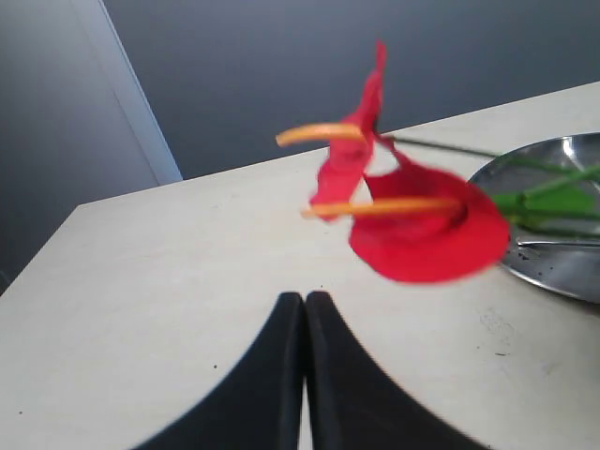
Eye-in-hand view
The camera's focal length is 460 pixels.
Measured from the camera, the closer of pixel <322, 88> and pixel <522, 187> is pixel <522, 187>.
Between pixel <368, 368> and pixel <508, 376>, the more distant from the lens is pixel <508, 376>.
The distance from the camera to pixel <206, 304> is 0.459 m.
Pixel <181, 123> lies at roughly 1.017 m from the camera.
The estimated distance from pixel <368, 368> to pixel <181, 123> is 0.996 m.
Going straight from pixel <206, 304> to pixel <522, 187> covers 0.339 m.
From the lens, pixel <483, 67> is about 0.972 m away.
